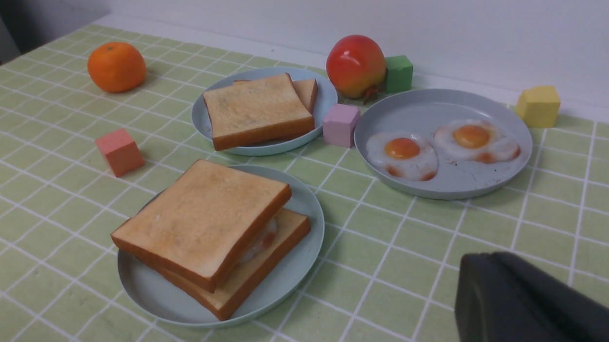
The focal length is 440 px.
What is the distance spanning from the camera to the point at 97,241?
0.440 m

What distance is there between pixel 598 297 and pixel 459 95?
0.928 feet

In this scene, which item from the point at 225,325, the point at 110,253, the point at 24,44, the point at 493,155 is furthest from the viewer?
the point at 24,44

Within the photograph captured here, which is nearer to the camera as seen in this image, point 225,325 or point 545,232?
point 225,325

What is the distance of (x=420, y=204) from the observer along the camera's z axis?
17.16 inches

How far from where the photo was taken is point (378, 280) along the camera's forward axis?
373 mm

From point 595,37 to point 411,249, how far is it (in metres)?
0.335

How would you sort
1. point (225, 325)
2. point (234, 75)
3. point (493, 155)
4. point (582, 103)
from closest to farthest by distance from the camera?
point (225, 325), point (493, 155), point (582, 103), point (234, 75)

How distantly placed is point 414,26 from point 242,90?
24.7cm

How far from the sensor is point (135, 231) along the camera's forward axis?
390 mm

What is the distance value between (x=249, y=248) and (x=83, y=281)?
15.8cm

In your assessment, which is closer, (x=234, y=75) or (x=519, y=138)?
(x=519, y=138)

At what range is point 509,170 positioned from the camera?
0.455 metres

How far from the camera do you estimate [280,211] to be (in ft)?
1.372

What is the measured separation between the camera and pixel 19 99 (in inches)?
26.63

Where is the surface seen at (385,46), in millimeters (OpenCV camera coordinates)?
(117, -179, 639)

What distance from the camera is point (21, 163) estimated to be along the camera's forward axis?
55.1 cm

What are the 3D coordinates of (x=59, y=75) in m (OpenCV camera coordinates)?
(-0.392, -0.154, 0.726)

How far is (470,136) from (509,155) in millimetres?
46

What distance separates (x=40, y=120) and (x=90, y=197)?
0.687ft

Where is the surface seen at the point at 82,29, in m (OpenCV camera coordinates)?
(-0.421, -0.269, 0.861)

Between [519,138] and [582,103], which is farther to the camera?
[582,103]

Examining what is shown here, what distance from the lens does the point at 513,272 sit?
8.9cm
